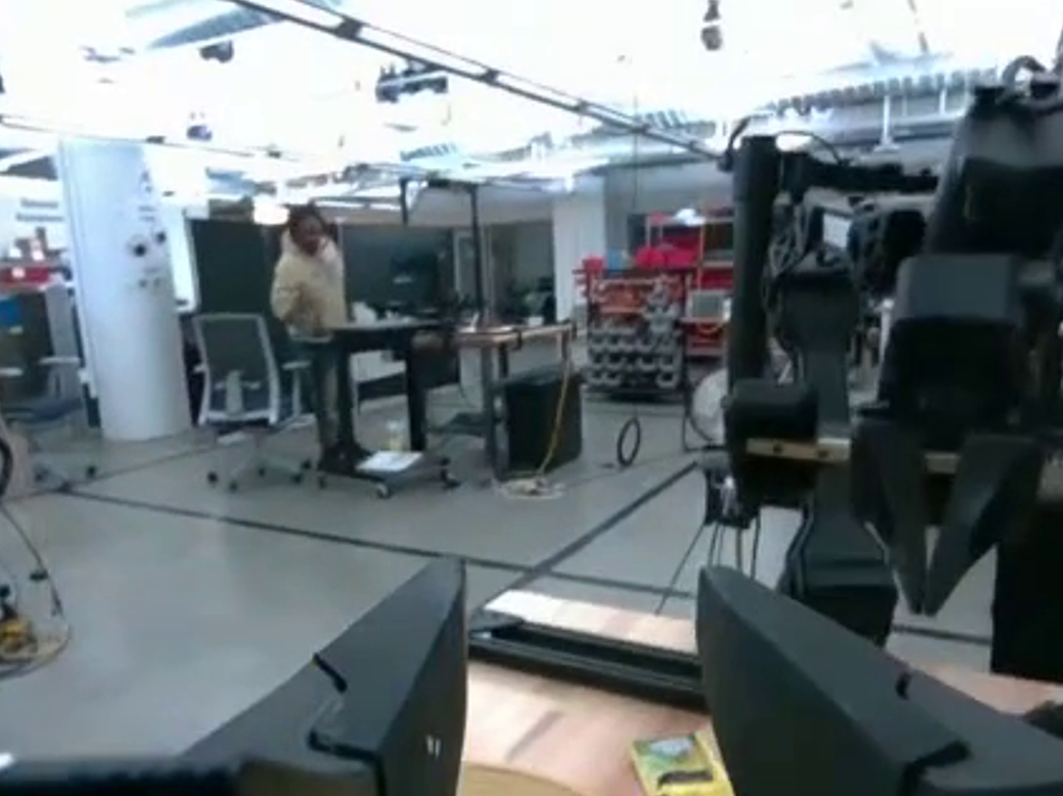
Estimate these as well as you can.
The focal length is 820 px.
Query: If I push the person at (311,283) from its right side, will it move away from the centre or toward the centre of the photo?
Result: away from the centre
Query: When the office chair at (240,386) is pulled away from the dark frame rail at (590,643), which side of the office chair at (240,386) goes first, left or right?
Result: left
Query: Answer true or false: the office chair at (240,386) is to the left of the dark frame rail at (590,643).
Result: true
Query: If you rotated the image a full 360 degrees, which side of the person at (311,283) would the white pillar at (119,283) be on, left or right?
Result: left
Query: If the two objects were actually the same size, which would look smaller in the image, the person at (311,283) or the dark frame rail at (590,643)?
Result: the person
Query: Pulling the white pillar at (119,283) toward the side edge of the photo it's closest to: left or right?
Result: left
